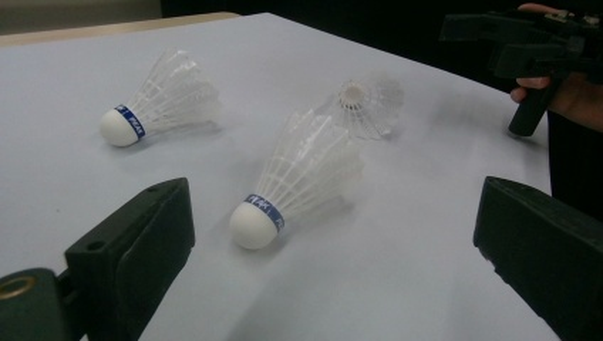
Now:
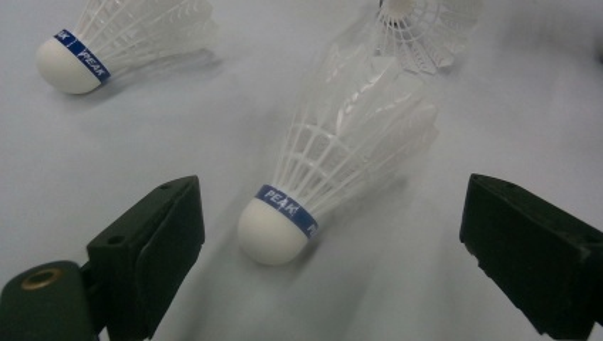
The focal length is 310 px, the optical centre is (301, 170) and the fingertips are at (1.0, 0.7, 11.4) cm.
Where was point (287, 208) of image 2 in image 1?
[263, 205]
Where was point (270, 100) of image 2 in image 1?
[256, 153]
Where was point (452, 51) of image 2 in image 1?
[390, 124]
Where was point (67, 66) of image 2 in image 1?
[119, 126]
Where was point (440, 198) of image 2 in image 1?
[380, 219]
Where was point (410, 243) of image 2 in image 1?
[356, 245]
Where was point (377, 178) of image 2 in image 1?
[325, 192]
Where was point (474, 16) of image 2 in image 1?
[401, 100]
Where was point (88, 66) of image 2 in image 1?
[133, 127]
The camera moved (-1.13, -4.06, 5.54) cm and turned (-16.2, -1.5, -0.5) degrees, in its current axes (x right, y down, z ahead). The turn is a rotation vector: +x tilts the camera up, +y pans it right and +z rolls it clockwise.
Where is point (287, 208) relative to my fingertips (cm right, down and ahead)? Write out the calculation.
Match in image 1: (263, 205)
Lens distortion: small
Corrected for the turn = (263, 205) rotated by (16.2, 1.5, 0.5) degrees = (271, 116)
Shift in y = 116 - 208 = -92 px
Pixels from centre = 116 - 170 = -54 px
Depth = (focal length * move down - pixels from centre * move ahead) / shift = (310 * (-4.06) - (-54) * 5.54) / (-92) = (-1258.6 - (-299.16)) / (-92) = -959.44 / (-92) = 10.4 cm
Right of the camera = (x - centre x) * depth / focal length = (287 - 301) * 10.4 / 310 = -0.5 cm
Down from the camera = (y - centre y) * depth / focal length = (208 - 170) * 10.4 / 310 = 1.3 cm
Offset = (right, down, depth) - fingertips = (-0.5, 1.3, 10.4) - (1.0, 0.7, 11.4) = (-1.5, 0.6, -1.0) cm
Between the fingers? yes
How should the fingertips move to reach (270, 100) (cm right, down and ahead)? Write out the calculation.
Match in image 1: (256, 153)
Lens distortion: small
Corrected for the turn = (256, 153) rotated by (16.2, 1.5, 0.5) degrees = (262, 61)
Shift in y = 61 - 100 = -39 px
Pixels from centre = 61 - 170 = -109 px
Depth = (focal length * move down - pixels from centre * move ahead) / shift = (310 * (-4.06) - (-109) * 5.54) / (-39) = (-1258.6 - (-603.86)) / (-39) = -654.74 / (-39) = 16.8 cm
Right of the camera = (x - centre x) * depth / focal length = (270 - 301) * 16.8 / 310 = -1.7 cm
Down from the camera = (y - centre y) * depth / focal length = (100 - 170) * 16.8 / 310 = -3.8 cm
Offset = (right, down, depth) - fingertips = (-1.7, -3.8, 16.8) - (1.0, 0.7, 11.4) = (-2.7, -4.5, 5.4) cm
Between the fingers? no
